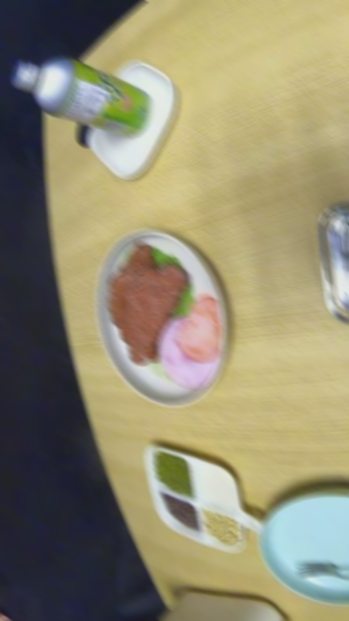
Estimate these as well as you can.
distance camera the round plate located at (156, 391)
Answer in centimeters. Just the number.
45.5
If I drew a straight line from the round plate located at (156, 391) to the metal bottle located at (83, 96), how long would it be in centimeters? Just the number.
35.6
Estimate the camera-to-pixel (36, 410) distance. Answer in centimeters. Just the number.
61.5
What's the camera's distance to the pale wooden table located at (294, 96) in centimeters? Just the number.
28.2
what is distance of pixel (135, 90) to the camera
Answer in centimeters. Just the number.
38.6
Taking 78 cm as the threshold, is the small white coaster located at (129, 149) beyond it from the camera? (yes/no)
no
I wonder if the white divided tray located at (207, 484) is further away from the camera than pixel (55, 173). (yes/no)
no
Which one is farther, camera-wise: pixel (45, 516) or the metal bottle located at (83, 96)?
pixel (45, 516)
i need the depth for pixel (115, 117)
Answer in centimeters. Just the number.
37.9
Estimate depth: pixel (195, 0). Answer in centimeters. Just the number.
33.5
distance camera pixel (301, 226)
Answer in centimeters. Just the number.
30.5
